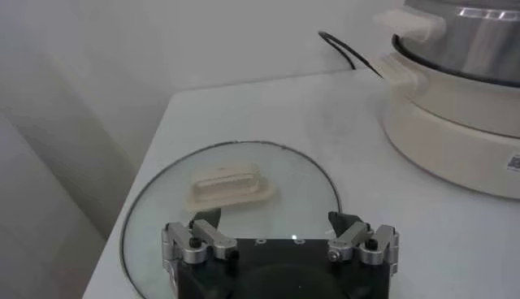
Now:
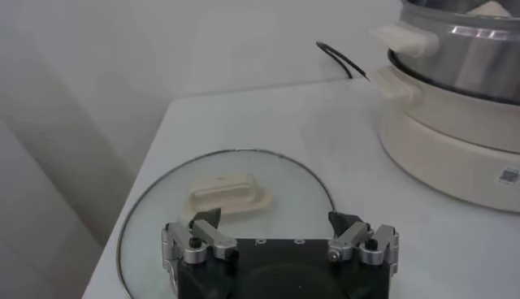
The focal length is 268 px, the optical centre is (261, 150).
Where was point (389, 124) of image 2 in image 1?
[393, 113]
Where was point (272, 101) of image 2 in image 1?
[274, 92]
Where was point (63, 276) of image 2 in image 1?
[68, 270]
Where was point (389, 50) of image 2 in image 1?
[394, 36]
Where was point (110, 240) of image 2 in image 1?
[113, 236]
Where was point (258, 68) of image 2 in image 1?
[260, 59]
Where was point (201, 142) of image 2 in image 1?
[203, 134]
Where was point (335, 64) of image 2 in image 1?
[337, 54]
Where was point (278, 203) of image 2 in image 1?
[281, 194]
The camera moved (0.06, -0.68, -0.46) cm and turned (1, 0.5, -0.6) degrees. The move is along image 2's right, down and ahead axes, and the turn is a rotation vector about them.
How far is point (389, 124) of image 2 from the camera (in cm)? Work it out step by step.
Same point in image 1: (393, 113)
Lens distortion: small
With the camera's turn undone = (393, 113) rotated by (-1, -0.5, 0.6) degrees = (390, 119)
Disparity in y = 119 - 124 = -5 px, too small to triangulate
Estimated depth ≈ 41.4 cm
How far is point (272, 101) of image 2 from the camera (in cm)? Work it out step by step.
Same point in image 1: (274, 92)
Lens distortion: small
With the camera's turn undone = (274, 92) rotated by (-1, -0.5, 0.6) degrees = (272, 97)
Disparity in y = 97 - 101 = -4 px, too small to triangulate
Estimated depth ≈ 61.3 cm
